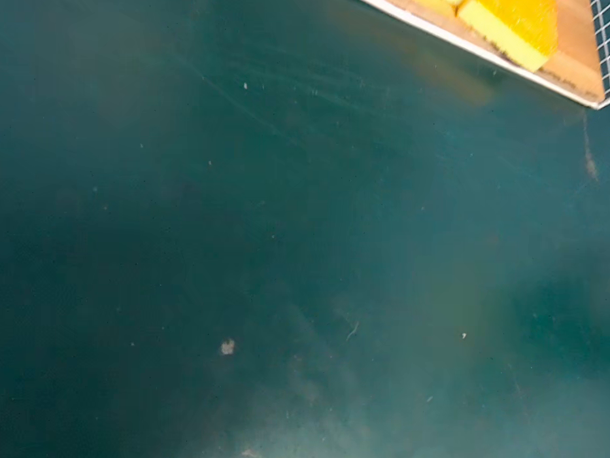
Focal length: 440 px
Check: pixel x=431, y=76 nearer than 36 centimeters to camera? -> yes
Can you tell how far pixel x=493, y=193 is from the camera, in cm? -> 25.0
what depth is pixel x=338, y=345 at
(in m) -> 0.191
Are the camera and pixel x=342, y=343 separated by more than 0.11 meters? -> yes
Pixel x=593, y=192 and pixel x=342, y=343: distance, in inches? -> 9.0
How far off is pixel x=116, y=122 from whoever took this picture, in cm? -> 17.6
